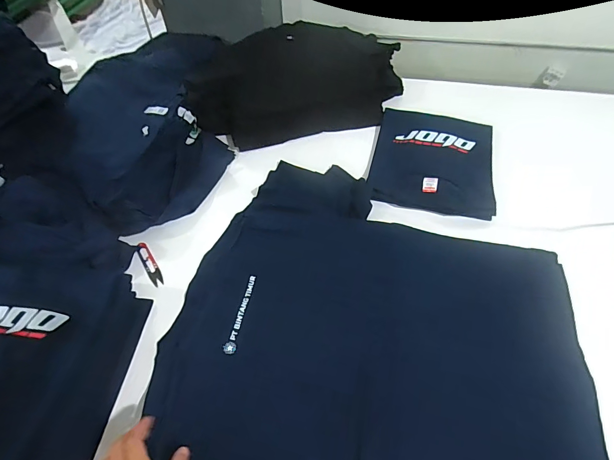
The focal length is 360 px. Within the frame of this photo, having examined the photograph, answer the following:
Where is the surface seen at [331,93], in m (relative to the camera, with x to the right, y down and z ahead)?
(0.070, -0.397, 1.039)

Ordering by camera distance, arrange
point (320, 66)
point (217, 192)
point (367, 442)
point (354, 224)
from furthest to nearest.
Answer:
point (320, 66), point (217, 192), point (354, 224), point (367, 442)

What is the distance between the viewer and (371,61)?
3.471 ft

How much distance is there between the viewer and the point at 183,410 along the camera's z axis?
575 mm

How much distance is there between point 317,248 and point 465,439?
1.367 ft

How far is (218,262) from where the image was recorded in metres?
0.754

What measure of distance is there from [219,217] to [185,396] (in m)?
0.385

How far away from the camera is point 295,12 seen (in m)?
1.191

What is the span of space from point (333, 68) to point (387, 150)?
31.8 centimetres

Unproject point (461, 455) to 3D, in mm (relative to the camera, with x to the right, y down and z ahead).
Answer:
(244, 357, 566)

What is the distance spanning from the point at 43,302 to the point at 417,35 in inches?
49.19

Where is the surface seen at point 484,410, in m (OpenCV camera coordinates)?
(0.294, 0.301, 0.593)

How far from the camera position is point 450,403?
0.608 m

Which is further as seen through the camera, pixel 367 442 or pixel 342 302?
pixel 342 302

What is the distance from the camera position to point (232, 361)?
0.635 m

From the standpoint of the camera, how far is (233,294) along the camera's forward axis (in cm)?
69.9

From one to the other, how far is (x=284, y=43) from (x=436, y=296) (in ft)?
2.612

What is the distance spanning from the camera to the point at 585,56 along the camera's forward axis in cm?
114.6

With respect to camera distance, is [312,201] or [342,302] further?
[312,201]

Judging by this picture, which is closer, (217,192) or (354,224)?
(354,224)

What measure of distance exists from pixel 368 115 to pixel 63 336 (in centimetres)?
90.1

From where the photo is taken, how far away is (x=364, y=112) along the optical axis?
1.049 m

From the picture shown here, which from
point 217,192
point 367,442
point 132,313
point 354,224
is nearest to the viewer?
point 367,442
